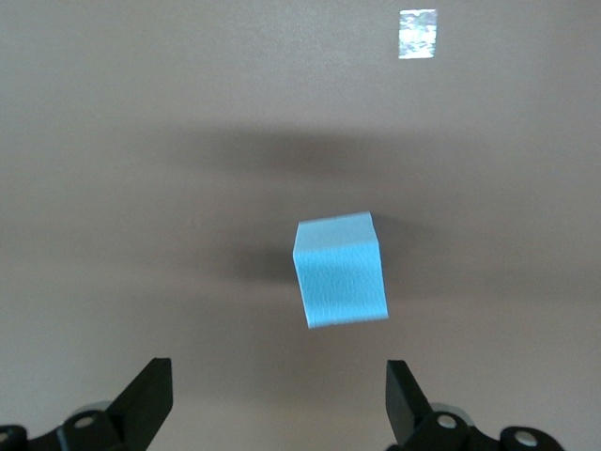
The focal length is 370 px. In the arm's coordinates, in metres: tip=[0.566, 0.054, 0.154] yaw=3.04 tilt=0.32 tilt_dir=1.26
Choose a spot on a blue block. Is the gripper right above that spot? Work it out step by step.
Blue block: pixel (336, 249)
Where the gripper would land: (296, 273)
Error right in the picture ~ 0.026 m
Error up in the picture ~ 0.018 m
Picture right, in the arm's axes = (cos(yaw), sin(yaw)) = (cos(3.04), sin(3.04)) = (-0.995, 0.101)
Picture up, in the arm's axes = (-sin(yaw), cos(yaw)) = (-0.101, -0.995)
Move = error right * picture right + error up * picture up = 0.026 * (-0.995, 0.101) + 0.018 * (-0.101, -0.995) = (-0.028, -0.015) m
New position = tip + move = (0.566, 0.054) + (-0.028, -0.015) = (0.538, 0.039) m
Length of the move = sqrt((-0.028)**2 + (-0.015)**2) = 0.032 m
Lined up (within 0.02 m)? 0.032 >= 0.02, so no
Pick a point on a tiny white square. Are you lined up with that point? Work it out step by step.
Tiny white square: pixel (418, 23)
Where the gripper would land: (296, 273)
Error right in the picture ~ 0.082 m
Error up in the picture ~ 0.153 m
Picture right, in the arm's axes = (cos(yaw), sin(yaw)) = (cos(3.04), sin(3.04)) = (-0.995, 0.101)
Picture up, in the arm's axes = (-sin(yaw), cos(yaw)) = (-0.101, -0.995)
Move = error right * picture right + error up * picture up = 0.082 * (-0.995, 0.101) + 0.153 * (-0.101, -0.995) = (-0.097, -0.144) m
New position = tip + move = (0.566, 0.054) + (-0.097, -0.144) = (0.469, -0.090) m
Length of the move = sqrt((-0.097)**2 + (-0.144)**2) = 0.174 m
Lined up (within 0.02 m)? 0.174 >= 0.02, so no
